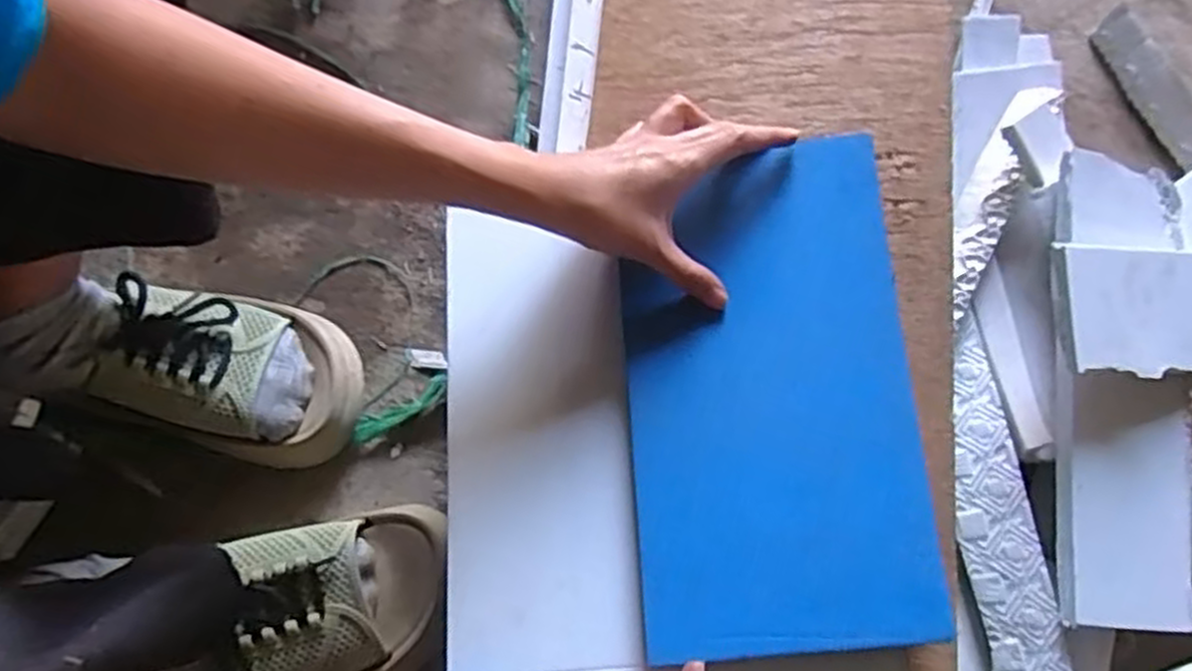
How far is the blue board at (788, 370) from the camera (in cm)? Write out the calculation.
Endpoints: (755, 154), (801, 657)
Physical size ≈ 27.1 cm
Apparent size = √((801 - 755)² + (657 - 154)²) = 505 px
Focal length ≈ 790 px
Distance from the camera = focal length × physical size / apparent size = 790 × 27.1 / 505 = 42.4 cm
